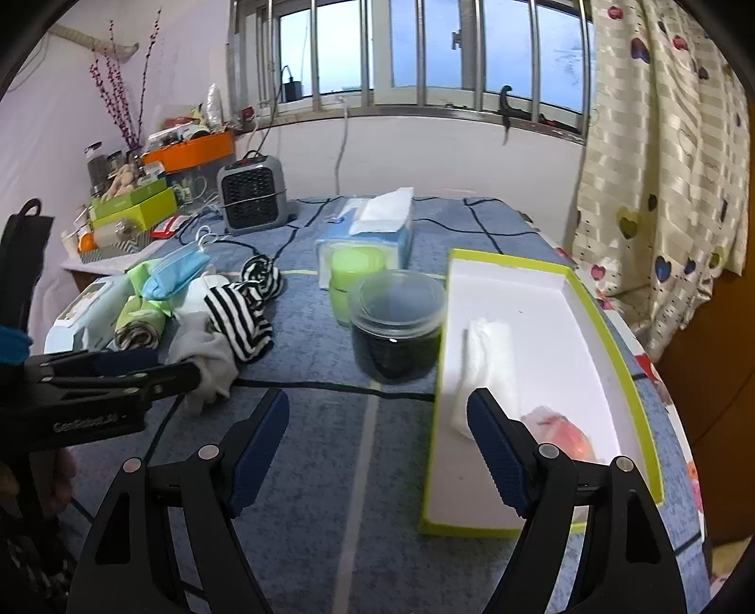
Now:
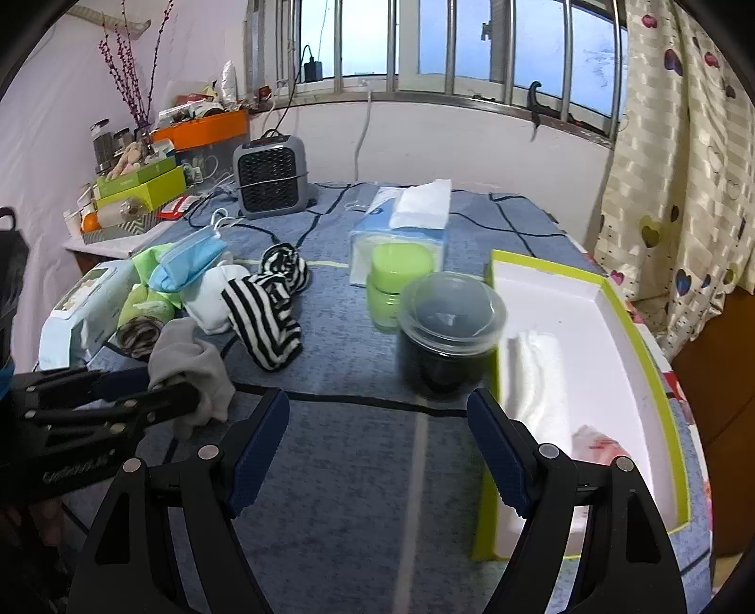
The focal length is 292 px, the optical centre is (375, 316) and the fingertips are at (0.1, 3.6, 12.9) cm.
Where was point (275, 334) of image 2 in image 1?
[248, 331]
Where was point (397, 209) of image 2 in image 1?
[360, 218]
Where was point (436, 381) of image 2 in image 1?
[386, 366]
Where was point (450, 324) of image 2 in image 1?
[393, 311]
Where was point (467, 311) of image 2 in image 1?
[409, 299]
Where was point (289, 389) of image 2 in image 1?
[259, 379]
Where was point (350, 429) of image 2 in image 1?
[308, 410]
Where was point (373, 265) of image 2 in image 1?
[332, 268]
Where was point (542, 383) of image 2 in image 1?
[487, 364]
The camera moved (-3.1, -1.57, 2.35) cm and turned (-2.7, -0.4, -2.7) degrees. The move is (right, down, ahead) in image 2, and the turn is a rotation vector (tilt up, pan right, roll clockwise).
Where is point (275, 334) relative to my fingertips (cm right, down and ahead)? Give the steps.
Same point in image 1: (248, 331)
Lens distortion: too large to triangulate
Estimated depth ≈ 19.2 cm
Right of the camera ≈ -6.8 cm
Down from the camera ≈ 1.2 cm
Offset = (right, down, depth) − fingertips = (-6.8, 1.2, 19.2) − (0.1, 3.6, 12.9) = (-6.9, -2.4, 6.3) cm
Between the fingers? no
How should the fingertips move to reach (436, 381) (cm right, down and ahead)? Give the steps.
Same point in image 1: (386, 366)
Lens distortion: small
With the camera's turn undone = (386, 366) rotated by (2.7, 0.4, 2.7) degrees = (386, 352)
Disparity in x = 386 − 436 = -50 px
Pixels from centre = 386 − 375 = 11 px
Depth = (focal length × move right − pixels from centre × move ahead) / disparity = (292 × (-3.1) − 11 × 2.35) / (-50) = (-905.2 − 25.85) / (-50) = -931.05 / (-50) = 18.6 cm
Right of the camera ≈ 4.1 cm
Down from the camera ≈ 4.2 cm
Offset = (right, down, depth) − fingertips = (4.1, 4.2, 18.6) − (0.1, 3.6, 12.9) = (4.0, 0.6, 5.7) cm
Between the fingers? no
